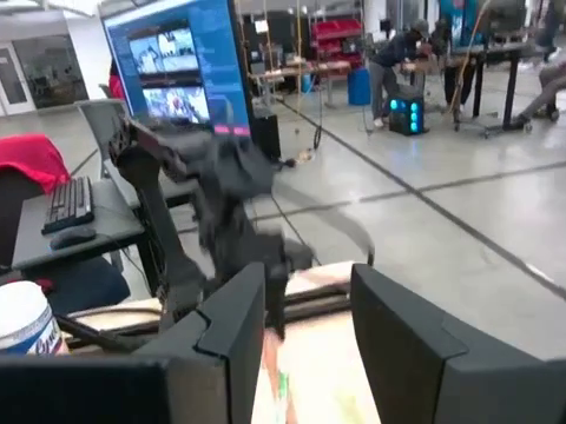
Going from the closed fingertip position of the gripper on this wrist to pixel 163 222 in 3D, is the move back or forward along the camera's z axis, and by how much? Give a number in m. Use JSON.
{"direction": "forward", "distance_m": 0.587}

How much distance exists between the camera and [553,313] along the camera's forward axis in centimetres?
195.9

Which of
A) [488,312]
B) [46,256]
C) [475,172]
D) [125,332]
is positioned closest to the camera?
[125,332]

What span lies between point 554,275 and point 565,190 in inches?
50.76

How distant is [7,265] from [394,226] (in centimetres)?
236.7

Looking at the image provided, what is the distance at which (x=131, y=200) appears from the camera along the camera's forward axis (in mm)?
1124

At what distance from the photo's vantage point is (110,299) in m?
1.47

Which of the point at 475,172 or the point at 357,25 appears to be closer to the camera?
the point at 475,172

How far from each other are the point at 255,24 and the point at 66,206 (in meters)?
5.00

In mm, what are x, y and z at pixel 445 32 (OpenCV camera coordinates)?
(1972, -2191, 4700)

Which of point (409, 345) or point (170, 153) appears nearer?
point (409, 345)

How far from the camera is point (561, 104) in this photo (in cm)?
474.4

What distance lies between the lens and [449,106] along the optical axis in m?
5.13

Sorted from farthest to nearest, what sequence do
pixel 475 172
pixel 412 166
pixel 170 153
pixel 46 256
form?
pixel 412 166
pixel 475 172
pixel 46 256
pixel 170 153

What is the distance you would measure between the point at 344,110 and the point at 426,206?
12.113ft

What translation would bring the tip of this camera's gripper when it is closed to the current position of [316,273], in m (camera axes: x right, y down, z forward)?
(0.073, 0.130, 0.814)

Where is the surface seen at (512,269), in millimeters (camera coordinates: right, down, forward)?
(1363, 341, 2305)

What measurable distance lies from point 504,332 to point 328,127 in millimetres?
4102

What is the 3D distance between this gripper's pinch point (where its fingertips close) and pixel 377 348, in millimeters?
31

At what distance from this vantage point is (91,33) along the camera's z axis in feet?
15.98

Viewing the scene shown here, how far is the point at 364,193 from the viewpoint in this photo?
343.7cm

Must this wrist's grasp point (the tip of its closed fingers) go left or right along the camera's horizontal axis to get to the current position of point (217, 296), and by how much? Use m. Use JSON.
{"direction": "left", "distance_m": 0.021}

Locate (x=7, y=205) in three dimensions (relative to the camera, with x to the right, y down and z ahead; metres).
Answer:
(-1.089, -0.026, 1.469)

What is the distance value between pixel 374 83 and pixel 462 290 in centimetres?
381.8

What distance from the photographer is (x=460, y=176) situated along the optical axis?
3604mm

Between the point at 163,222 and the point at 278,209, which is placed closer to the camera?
the point at 163,222

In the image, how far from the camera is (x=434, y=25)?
4865 mm
